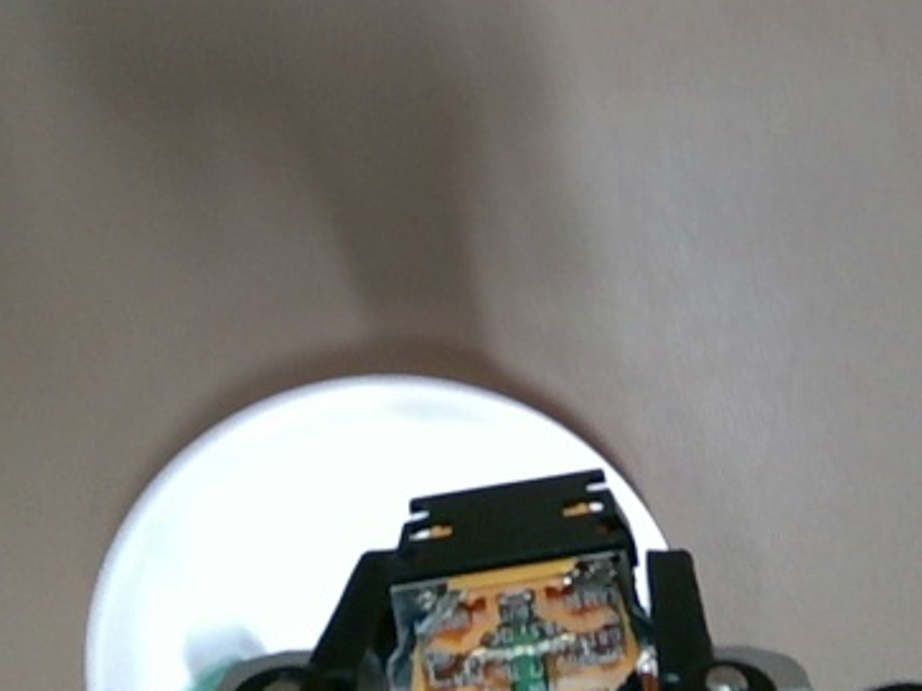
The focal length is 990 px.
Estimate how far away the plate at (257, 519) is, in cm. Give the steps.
Actual span ≈ 15.7 cm
Opposite edges: (90, 606), (577, 436)
Apparent span = sqrt((577 - 90)^2 + (606 - 436)^2) = 516 px
Depth = focal length * actual span / apparent span = 990 * 15.7 / 516 = 30.1 cm
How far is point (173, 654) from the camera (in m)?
0.306
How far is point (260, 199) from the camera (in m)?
0.302
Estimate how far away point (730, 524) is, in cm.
32.4
